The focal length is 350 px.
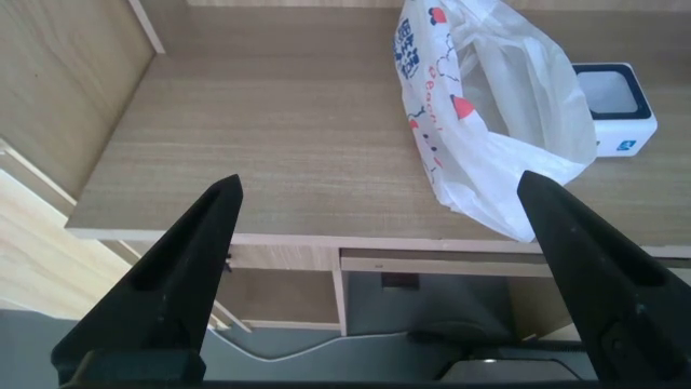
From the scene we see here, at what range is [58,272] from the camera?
0.63 metres

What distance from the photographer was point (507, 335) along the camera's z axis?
38.35 inches

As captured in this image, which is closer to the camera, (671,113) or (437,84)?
(437,84)

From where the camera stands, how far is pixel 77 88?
0.43m

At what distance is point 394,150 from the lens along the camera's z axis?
0.45 m

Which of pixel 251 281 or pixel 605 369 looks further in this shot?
pixel 251 281

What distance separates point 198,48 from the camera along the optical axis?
57.1 cm

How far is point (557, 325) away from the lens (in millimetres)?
793

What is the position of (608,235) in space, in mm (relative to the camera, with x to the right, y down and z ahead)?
(68, 8, 91)

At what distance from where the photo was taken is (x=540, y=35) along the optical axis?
448 millimetres

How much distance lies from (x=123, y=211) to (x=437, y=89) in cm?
36.9

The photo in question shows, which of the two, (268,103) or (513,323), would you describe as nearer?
(268,103)

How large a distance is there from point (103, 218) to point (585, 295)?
457 millimetres

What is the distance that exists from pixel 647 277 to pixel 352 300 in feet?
3.21

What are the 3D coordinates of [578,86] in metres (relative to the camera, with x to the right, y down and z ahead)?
(0.255, -0.125, 0.383)

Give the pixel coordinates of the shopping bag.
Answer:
(487,119)

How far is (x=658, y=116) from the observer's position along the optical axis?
0.49 metres

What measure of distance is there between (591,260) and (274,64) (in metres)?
0.54
